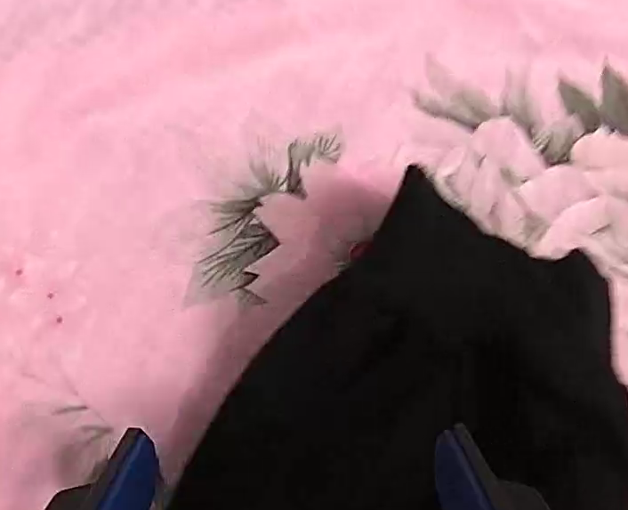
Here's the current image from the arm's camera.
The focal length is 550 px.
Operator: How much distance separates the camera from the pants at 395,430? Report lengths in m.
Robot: 0.136 meters
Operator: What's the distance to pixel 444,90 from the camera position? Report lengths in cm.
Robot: 21.5 centimeters
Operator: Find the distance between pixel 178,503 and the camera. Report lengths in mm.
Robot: 126 millimeters
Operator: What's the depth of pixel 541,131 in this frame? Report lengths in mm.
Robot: 214 millimeters
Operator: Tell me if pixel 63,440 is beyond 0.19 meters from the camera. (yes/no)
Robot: no
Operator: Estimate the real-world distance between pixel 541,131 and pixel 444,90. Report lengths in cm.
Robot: 4.5 centimeters
